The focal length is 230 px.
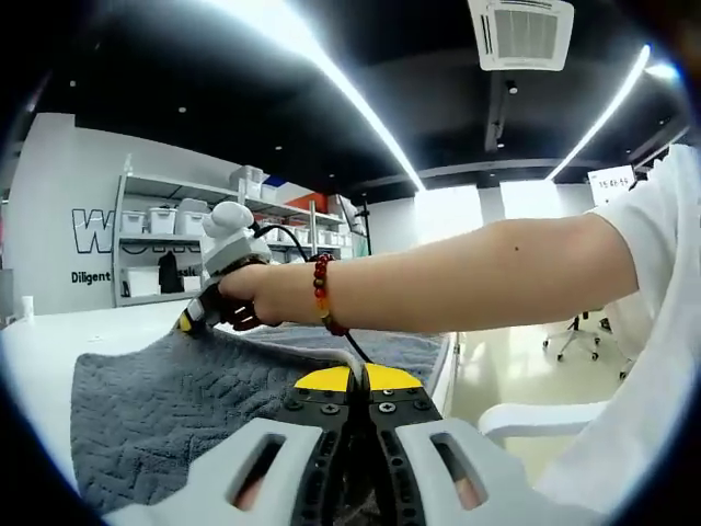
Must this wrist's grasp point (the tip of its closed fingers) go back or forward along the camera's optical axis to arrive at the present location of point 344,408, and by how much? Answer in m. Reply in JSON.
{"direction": "back", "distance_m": 0.053}

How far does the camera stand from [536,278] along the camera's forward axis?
4.67 inches

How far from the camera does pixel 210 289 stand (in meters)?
0.223

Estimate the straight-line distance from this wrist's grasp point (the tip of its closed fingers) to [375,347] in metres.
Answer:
0.191

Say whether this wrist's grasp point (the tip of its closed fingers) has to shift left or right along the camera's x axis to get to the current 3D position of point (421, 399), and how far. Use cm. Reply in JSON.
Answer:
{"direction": "right", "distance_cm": 2.8}

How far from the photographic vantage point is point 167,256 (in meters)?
1.897

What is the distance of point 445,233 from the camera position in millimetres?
5097

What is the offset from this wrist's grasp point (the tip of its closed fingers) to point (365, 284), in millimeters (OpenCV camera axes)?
(10, -35, 38)

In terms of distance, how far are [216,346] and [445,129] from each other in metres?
3.952

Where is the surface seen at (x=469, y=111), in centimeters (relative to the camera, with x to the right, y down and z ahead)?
(163.7, -215.5, 248.5)

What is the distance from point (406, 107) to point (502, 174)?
10.992 feet

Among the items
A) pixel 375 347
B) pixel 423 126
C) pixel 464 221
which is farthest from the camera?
pixel 464 221

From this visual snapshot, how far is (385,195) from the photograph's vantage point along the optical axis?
537.7 centimetres

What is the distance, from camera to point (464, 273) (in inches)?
5.82

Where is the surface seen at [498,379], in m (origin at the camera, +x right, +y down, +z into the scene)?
(1.181, 0.955, 1.448)

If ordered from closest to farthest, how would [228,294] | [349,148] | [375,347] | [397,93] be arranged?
[228,294] < [375,347] < [397,93] < [349,148]

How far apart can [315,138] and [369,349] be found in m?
3.377

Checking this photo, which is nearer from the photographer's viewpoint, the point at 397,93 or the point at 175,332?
the point at 175,332

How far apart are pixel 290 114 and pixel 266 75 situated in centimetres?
74.8

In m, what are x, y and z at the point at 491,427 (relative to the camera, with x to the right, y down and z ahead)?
(0.179, 0.216, 0.205)

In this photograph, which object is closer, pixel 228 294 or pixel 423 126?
pixel 228 294

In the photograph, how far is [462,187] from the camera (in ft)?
16.372

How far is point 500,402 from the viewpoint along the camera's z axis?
1161mm

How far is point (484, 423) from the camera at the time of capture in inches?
8.81

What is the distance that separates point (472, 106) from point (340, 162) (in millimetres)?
2422

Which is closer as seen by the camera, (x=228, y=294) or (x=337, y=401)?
(x=337, y=401)

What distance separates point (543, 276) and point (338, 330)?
0.161 meters
